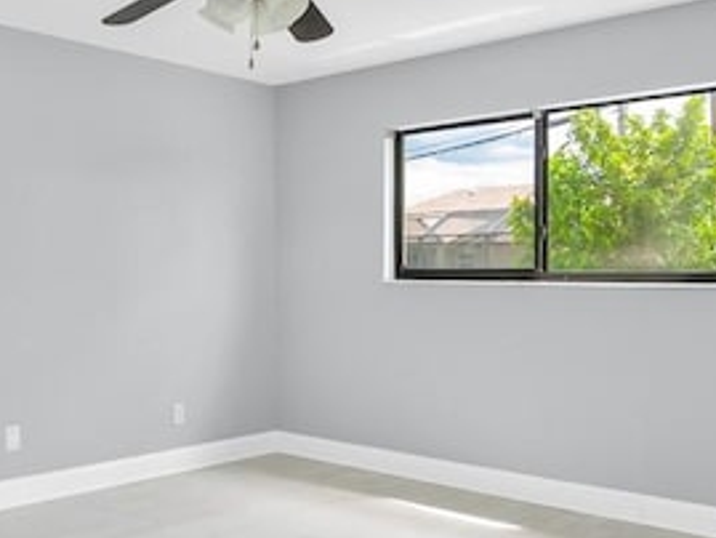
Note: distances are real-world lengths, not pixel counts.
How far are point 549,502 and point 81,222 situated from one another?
2.83 meters

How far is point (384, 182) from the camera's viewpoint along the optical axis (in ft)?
17.3

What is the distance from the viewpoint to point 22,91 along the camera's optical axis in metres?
4.26

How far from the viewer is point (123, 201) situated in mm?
4756

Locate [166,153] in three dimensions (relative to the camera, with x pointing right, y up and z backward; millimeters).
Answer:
(-1138, 682, -5011)

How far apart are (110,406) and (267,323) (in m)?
1.34

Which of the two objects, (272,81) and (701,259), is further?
(272,81)

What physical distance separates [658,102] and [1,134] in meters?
3.22

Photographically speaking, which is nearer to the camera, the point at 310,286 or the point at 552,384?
the point at 552,384

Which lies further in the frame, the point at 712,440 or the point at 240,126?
the point at 240,126

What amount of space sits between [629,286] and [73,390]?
2853 millimetres

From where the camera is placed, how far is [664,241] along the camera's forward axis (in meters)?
4.41

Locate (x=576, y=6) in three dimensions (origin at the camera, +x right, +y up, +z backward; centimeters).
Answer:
(98, 120, -416)

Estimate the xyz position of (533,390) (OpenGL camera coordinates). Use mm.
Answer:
(886, -629, -4633)

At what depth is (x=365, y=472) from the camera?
5.15 meters

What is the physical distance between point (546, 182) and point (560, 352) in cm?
90

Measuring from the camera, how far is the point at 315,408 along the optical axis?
5535 mm

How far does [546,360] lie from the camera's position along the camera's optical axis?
4596mm

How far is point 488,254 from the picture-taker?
16.4 feet

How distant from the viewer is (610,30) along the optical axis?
439cm

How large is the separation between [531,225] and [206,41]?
6.54 feet
